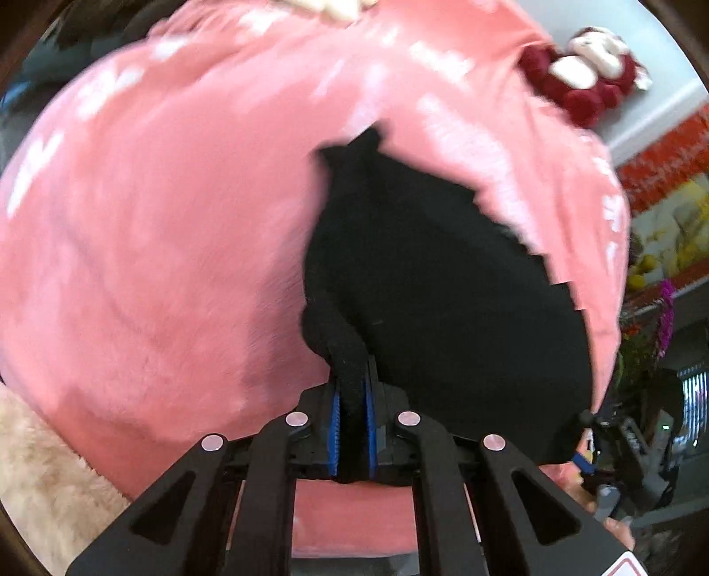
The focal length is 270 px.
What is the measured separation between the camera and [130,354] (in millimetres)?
112

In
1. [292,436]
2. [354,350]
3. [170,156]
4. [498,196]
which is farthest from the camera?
[498,196]

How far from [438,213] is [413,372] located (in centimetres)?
12.1

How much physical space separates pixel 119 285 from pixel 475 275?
0.24m

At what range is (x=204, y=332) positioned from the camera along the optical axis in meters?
0.13

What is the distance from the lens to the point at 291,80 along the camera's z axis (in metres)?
0.23

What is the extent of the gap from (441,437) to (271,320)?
0.11 metres

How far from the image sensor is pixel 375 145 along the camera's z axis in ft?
0.69

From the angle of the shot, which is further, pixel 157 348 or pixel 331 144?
pixel 331 144

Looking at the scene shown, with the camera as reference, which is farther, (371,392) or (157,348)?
(157,348)

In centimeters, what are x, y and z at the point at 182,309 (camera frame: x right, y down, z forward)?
(-9.6, 0.7, 13.1)

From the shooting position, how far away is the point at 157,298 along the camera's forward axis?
0.415 feet

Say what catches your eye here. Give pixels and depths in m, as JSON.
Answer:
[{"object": "black knitted garment", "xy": [448, 301], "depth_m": 0.172}, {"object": "pink plush blanket", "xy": [155, 248], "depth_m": 0.133}]

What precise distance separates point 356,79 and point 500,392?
381mm

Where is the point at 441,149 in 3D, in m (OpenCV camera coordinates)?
(0.099, -0.169, 0.271)

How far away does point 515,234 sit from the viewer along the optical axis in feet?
0.82

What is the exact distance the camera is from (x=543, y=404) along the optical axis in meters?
0.18

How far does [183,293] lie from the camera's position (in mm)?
133
